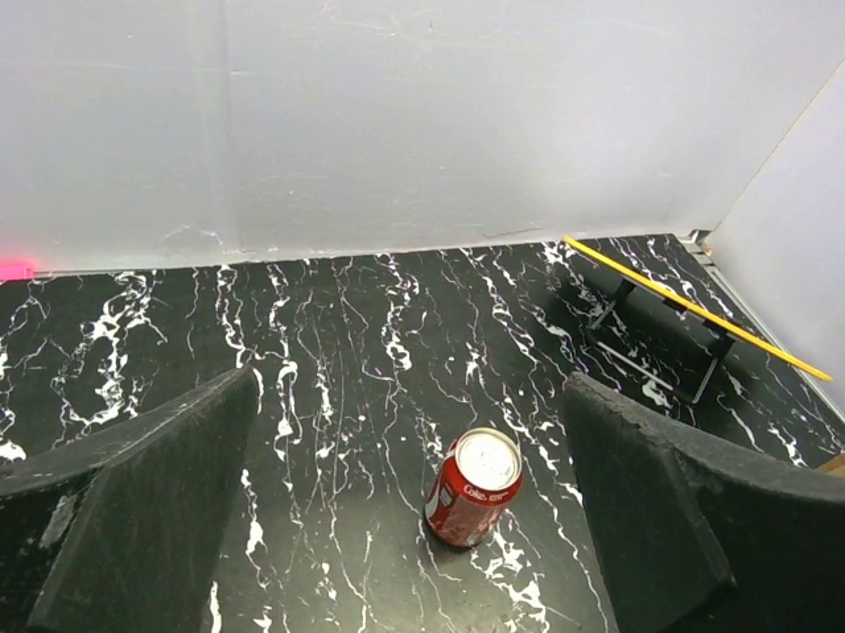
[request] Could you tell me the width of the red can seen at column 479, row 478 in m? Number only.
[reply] 0.057
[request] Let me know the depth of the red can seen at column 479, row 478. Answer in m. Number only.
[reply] 0.395
